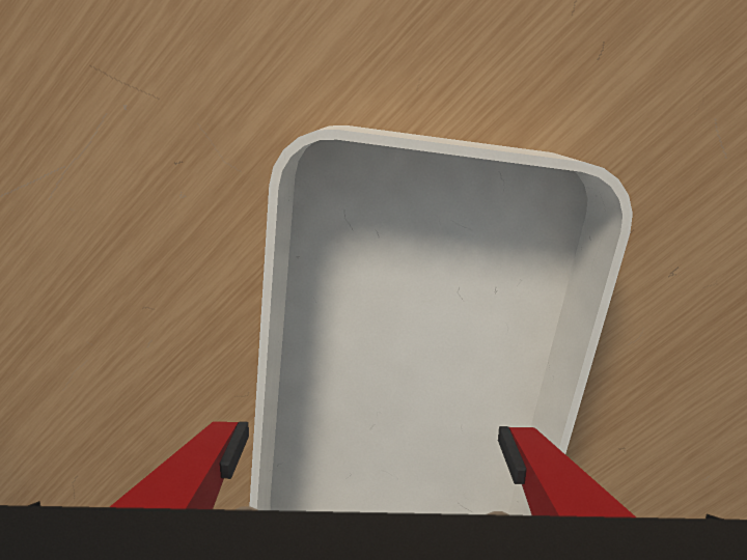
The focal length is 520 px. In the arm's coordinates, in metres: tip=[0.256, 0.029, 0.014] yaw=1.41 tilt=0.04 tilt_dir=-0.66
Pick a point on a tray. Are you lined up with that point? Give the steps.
Tray: pixel (424, 317)
Spot straight below the gripper: (379, 310)
Gap right in the image ~ 0.018 m
Gap up in the image ~ -0.002 m
Image right, in the arm's axes = (cos(yaw), sin(yaw)) = (cos(1.41), sin(1.41)) = (0.160, 0.987)
Image up, in the arm's axes = (-sin(yaw), cos(yaw)) = (-0.987, 0.160)
Move = gap right * image right + gap up * image up = 0.018 * (0.160, 0.987) + (-0.002) * (-0.987, 0.160) = (0.005, 0.017) m
Target = tip + move = (0.256, 0.029) + (0.005, 0.017) = (0.261, 0.046) m
Distance to move = sqrt(0.005**2 + 0.017**2) = 0.018 m
Lined up (within 0.02 m)? 0.018 < 0.02, so yes
